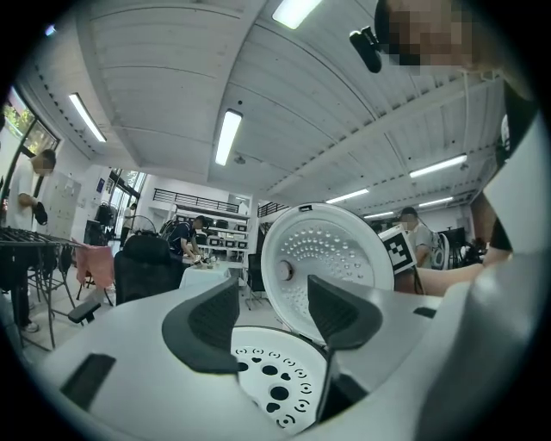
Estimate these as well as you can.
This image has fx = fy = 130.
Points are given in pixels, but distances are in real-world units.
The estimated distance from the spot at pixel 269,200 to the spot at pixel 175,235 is 2.8 meters.
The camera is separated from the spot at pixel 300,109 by 1.4 meters.
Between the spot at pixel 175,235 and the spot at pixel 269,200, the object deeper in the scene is the spot at pixel 269,200.
